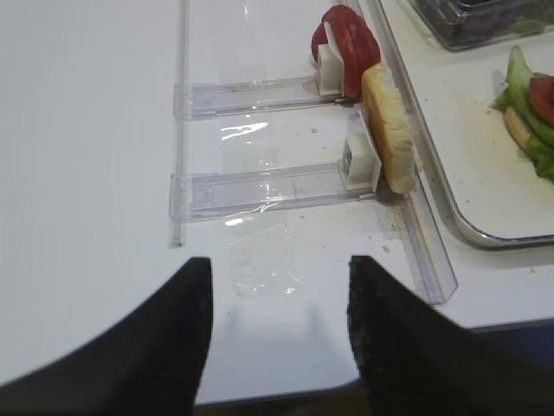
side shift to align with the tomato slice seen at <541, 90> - Right by 20.0 cm.
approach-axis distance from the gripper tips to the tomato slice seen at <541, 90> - 22.2 cm.
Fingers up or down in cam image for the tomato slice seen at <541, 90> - Up.
